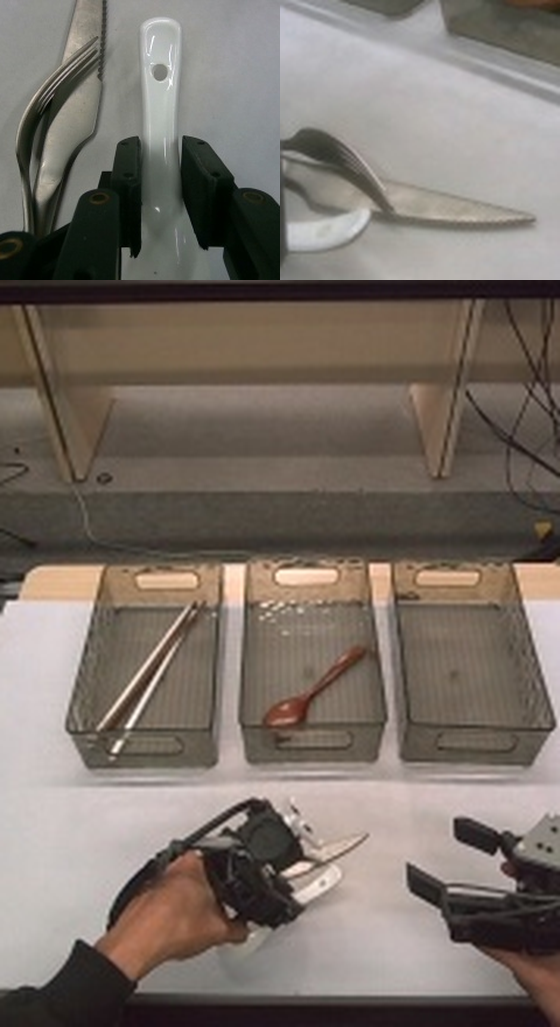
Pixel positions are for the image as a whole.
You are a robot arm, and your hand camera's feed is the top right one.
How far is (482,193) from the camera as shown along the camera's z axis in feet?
0.80

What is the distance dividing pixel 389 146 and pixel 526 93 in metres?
0.07

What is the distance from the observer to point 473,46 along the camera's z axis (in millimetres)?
325

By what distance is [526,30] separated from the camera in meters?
0.29

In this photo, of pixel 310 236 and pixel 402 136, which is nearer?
pixel 310 236

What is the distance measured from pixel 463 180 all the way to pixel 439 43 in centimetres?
11.2

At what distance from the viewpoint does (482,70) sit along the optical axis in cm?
30.7

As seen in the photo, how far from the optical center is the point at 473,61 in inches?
12.36

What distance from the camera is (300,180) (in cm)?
26.5

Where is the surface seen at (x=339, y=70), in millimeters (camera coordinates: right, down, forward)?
(-47, -41, 334)

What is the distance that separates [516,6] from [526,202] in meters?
0.10

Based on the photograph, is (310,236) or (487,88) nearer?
(310,236)

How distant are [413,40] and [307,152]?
108 millimetres

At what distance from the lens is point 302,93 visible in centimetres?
32.3

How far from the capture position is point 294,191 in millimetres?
265

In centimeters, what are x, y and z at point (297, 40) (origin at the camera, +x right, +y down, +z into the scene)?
(-7.9, -6.4, 36.7)
